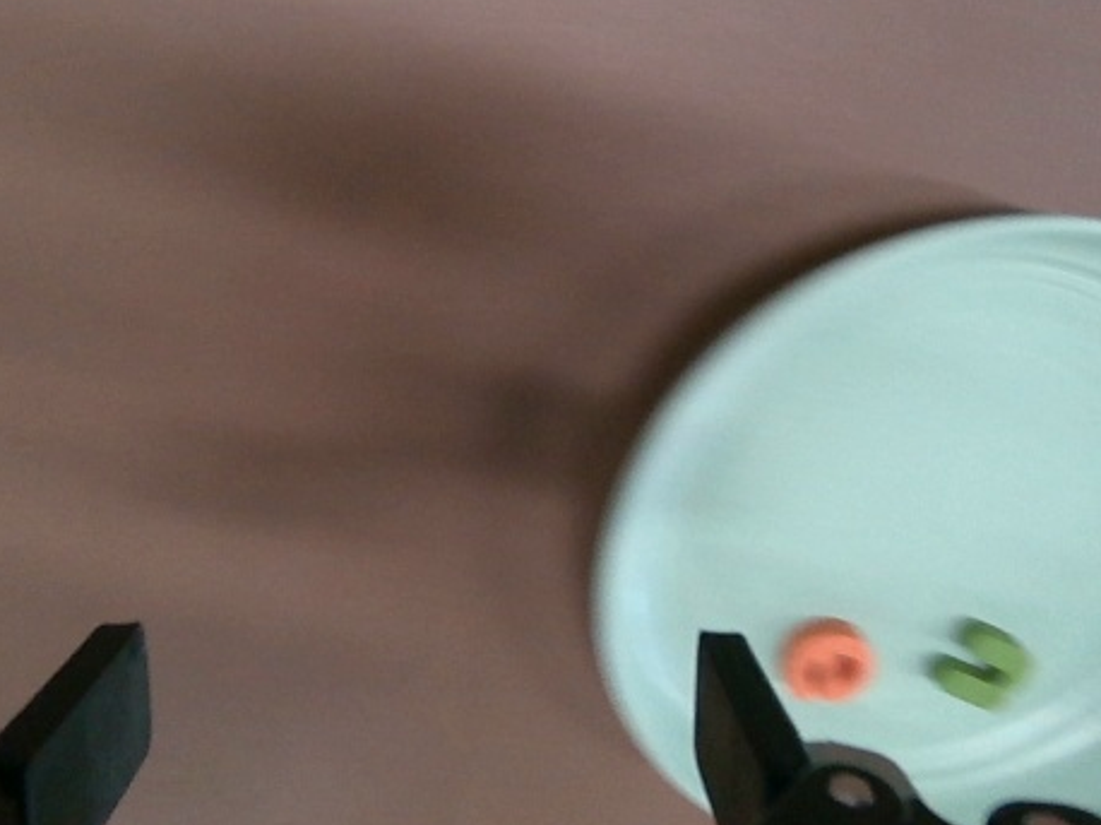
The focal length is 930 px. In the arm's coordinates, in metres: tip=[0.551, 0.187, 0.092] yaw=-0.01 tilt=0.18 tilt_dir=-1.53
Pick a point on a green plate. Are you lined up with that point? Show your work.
Green plate: at (991, 417)
Where the gripper would land: (445, 427)
Offset right in the image ≈ 0.149 m
Offset up in the image ≈ 0.002 m
Image right, in the arm's axes = (cos(yaw), sin(yaw)) = (cos(-0.01), sin(-0.01)) = (1.000, -0.010)
Image up, in the arm's axes = (-sin(yaw), cos(yaw)) = (0.010, 1.000)
Move = offset right · image right + offset up · image up = 0.149 · (1.000, -0.010) + 0.002 · (0.010, 1.000) = (0.149, 0.001) m
New position = tip + move = (0.551, 0.187) + (0.149, 0.001) = (0.700, 0.188) m
Distance to move = √(0.149² + 0.001²) = 0.149 m
Lined up (within 0.02 m)? 0.149 ≥ 0.02, so no
